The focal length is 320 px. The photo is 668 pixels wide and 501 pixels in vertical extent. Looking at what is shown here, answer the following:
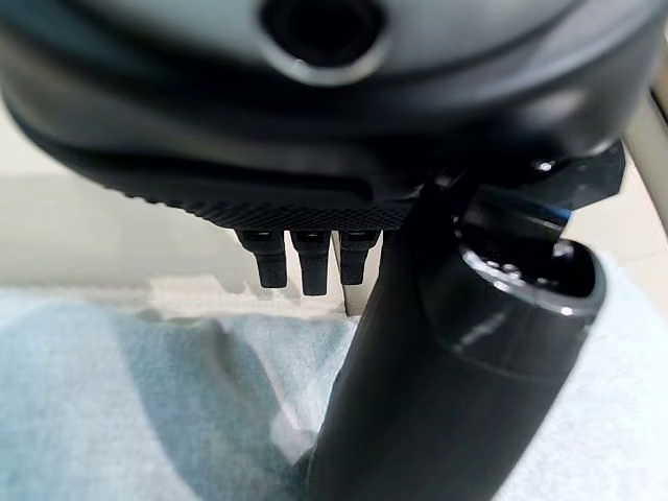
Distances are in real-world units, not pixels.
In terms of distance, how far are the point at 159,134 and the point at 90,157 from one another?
0.057 feet

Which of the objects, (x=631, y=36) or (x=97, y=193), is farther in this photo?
(x=97, y=193)

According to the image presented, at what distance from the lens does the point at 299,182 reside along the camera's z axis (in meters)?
0.062

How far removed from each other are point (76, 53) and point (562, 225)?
85mm

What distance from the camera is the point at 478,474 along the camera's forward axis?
72mm

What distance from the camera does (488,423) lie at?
6.5 cm

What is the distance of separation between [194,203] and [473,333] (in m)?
0.065

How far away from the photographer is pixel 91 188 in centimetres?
16.3

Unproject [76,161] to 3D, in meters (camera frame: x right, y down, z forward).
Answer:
(-0.054, -0.020, 0.062)

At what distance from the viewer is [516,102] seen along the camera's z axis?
0.052m

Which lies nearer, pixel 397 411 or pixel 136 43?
pixel 136 43

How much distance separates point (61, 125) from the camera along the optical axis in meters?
0.056

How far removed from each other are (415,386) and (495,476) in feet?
0.104

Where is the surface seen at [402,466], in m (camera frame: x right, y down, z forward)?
(0.013, 0.048, 0.075)

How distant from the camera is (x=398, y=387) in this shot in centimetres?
7.2

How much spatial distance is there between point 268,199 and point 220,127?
0.71 inches

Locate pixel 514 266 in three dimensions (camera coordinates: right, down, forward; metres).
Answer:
(0.032, 0.001, 0.062)

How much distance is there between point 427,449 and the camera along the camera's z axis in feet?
0.234

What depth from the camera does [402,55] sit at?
0.047m

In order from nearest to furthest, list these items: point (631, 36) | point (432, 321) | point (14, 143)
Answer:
point (631, 36) < point (432, 321) < point (14, 143)

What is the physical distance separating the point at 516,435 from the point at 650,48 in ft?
0.247

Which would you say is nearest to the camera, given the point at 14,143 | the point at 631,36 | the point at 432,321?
the point at 631,36

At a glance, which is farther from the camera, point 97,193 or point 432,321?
point 97,193
